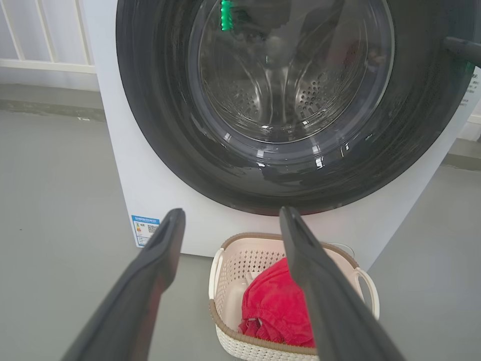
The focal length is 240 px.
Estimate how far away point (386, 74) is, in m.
0.361
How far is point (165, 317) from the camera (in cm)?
54.9
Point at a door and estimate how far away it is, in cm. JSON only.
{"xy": [152, 100], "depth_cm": 39.1}
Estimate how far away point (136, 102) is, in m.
0.393
